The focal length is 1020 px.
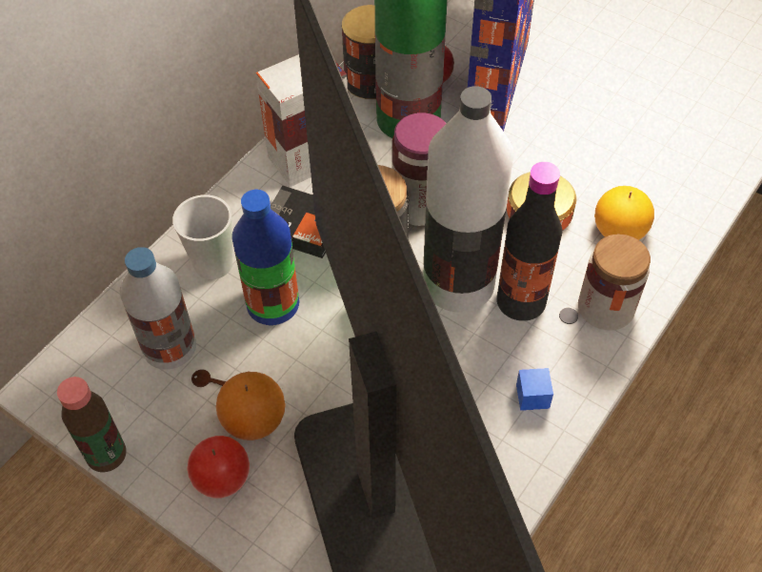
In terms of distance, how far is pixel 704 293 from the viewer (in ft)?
6.747

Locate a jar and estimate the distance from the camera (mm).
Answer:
[613, 281], 1117 mm

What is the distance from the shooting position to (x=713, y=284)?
2.068m

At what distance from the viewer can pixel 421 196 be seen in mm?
1234

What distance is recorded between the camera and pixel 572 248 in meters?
1.266

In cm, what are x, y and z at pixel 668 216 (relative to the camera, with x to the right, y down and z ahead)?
(36.5, -8.8, 129.3)

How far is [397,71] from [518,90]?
23.1 centimetres

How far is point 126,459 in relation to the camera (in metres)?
1.107

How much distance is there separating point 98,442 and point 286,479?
7.86 inches

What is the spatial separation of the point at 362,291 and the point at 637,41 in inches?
30.87

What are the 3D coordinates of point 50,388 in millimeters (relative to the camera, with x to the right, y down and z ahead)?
(-376, 117, 1159)

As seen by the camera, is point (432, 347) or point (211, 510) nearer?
point (432, 347)

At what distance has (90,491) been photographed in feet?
5.982

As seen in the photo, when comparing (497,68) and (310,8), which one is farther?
(497,68)

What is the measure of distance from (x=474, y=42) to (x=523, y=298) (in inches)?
12.79

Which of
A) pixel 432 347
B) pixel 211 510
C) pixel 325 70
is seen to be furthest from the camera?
pixel 211 510

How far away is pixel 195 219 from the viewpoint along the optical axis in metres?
1.222

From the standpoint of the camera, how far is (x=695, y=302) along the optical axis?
2.043 metres
